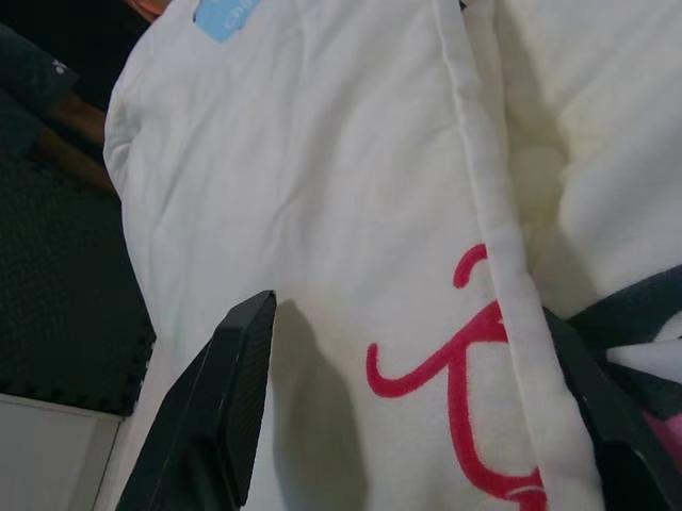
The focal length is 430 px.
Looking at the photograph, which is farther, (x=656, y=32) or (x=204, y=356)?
(x=656, y=32)

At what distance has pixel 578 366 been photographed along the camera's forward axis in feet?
0.25

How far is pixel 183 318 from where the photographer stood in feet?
0.53

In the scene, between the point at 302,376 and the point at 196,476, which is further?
the point at 302,376

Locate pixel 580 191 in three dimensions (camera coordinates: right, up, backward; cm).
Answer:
(5.1, 1.2, -9.2)

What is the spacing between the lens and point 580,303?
0.290 feet

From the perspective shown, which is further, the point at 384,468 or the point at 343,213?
the point at 343,213

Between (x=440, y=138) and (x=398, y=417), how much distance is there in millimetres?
63

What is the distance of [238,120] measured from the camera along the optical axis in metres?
0.16

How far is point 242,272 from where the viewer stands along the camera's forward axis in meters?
0.14

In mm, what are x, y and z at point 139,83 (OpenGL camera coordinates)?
(-121, 97, -254)

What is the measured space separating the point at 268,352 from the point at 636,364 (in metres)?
0.08

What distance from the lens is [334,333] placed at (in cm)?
10.4

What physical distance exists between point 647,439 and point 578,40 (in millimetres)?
103

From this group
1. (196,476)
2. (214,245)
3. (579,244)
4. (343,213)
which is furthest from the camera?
(214,245)

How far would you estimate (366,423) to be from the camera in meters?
0.09

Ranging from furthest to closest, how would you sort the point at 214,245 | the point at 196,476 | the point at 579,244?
the point at 214,245 > the point at 579,244 > the point at 196,476

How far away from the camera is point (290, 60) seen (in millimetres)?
154

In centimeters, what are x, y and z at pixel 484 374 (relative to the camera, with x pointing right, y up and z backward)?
(2.5, -2.2, -7.6)

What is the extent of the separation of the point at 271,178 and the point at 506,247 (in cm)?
8.1

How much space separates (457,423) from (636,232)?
53mm

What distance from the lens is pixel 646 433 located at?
0.214 feet

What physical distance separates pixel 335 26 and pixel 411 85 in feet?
0.15
